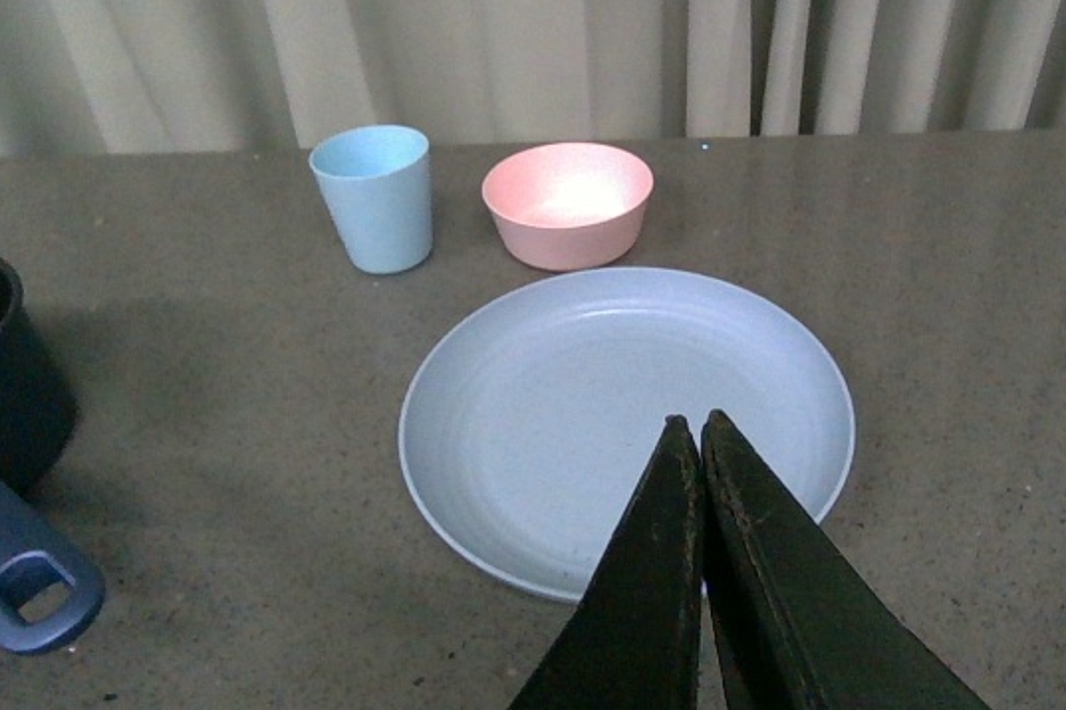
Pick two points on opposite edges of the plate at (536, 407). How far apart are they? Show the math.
Real size: about 21.9 cm
Opposite edges: (410, 489), (827, 352)
Size in the image = sqrt((827 - 410)^2 + (489 - 352)^2) = 439 px
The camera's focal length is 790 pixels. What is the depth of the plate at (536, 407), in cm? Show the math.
Distance = focal length * real size / size in the image = 790 * 21.9 / 439 = 39.4 cm
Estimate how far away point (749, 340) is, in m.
0.451
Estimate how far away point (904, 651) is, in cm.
6.2
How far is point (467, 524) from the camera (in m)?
0.353
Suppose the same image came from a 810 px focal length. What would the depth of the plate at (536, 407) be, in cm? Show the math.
Distance = focal length * real size / size in the image = 810 * 21.9 / 439 = 40.4 cm
